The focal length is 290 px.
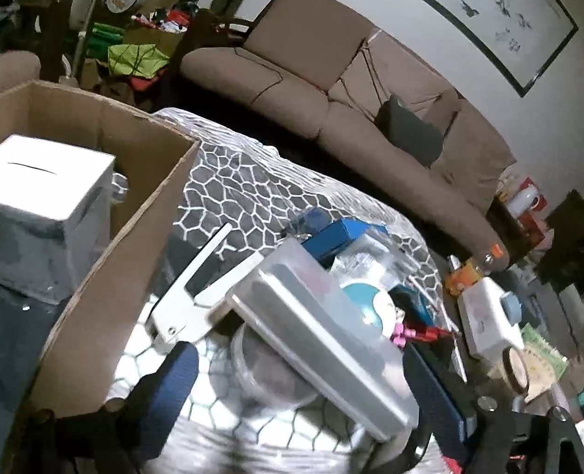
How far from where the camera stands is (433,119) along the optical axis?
4.499ft

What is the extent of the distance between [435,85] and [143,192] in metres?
1.586

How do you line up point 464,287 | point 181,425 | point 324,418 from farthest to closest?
point 464,287 > point 324,418 > point 181,425

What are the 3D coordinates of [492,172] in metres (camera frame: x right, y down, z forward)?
(1.239, -0.442, 1.444)

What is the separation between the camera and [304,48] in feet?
4.138

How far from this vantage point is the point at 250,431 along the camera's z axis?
0.668ft

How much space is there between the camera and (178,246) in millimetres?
302

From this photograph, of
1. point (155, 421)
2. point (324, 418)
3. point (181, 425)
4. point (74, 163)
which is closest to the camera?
point (155, 421)

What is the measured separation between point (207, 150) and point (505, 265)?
1553mm

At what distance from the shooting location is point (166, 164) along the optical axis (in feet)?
0.618

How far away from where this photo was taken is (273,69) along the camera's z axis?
1.102 meters

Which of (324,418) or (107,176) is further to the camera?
(324,418)

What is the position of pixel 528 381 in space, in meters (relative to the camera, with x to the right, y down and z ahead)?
(0.430, 0.246, 0.335)

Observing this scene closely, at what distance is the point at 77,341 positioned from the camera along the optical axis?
0.280 ft

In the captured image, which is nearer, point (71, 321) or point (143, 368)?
point (71, 321)

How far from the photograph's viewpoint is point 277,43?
1260 millimetres

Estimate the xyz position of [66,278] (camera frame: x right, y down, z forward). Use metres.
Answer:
(-0.157, 0.024, 0.152)

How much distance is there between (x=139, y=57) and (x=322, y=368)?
1335 millimetres

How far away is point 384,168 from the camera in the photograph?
3.465ft

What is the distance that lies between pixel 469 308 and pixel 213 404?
1.781 ft

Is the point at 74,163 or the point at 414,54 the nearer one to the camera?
the point at 74,163

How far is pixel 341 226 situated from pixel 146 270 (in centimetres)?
18.9

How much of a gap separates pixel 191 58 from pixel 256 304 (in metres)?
1.066
